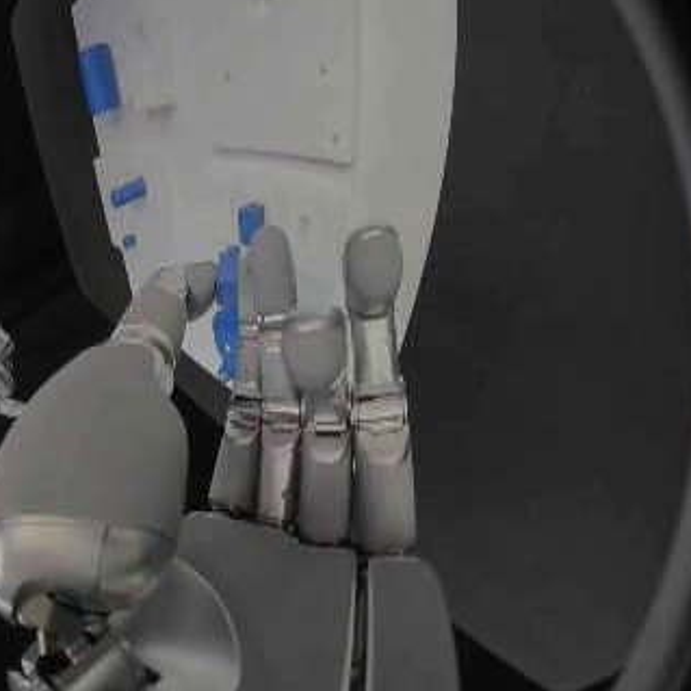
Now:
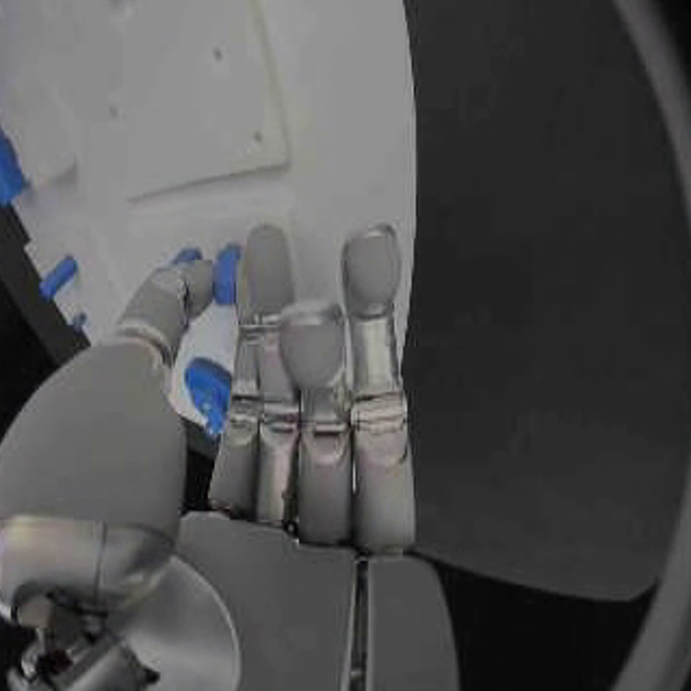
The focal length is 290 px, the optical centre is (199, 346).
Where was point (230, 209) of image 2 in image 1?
[299, 184]
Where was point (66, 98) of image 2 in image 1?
[184, 48]
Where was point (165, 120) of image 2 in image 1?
[268, 99]
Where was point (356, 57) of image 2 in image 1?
[415, 110]
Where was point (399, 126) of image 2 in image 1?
[433, 167]
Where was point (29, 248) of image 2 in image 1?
[98, 162]
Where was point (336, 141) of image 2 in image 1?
[388, 162]
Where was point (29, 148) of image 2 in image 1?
[139, 74]
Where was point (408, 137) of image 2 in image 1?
[438, 176]
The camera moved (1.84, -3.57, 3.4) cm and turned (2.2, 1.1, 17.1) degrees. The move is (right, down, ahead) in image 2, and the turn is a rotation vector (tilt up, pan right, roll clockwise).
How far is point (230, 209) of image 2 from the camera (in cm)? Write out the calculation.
Same point in image 1: (299, 184)
Lens distortion: too large to triangulate
Estimated depth ≈ 13.7 cm
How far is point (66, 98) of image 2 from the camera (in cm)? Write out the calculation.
Same point in image 1: (184, 48)
Lens distortion: too large to triangulate
Estimated depth ≈ 14.7 cm
